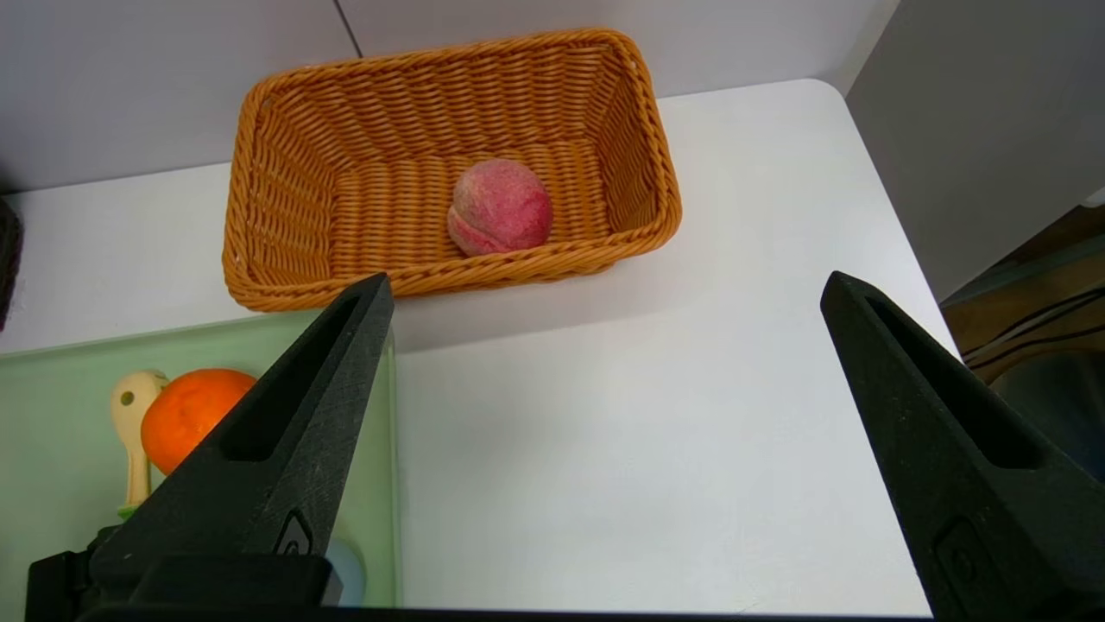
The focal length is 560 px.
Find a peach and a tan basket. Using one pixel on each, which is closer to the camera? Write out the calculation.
Peach: pixel (501, 212), depth ≈ 36.9 cm
Tan basket: pixel (366, 132), depth ≈ 45.5 cm
Compare the depths: 36.9 < 45.5
Closer: peach
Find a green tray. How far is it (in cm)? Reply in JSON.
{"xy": [63, 472], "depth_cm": 39.2}
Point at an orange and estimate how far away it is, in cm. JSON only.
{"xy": [197, 398], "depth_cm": 33.2}
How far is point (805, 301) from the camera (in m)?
0.422
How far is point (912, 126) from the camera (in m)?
0.671
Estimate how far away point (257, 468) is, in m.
0.069
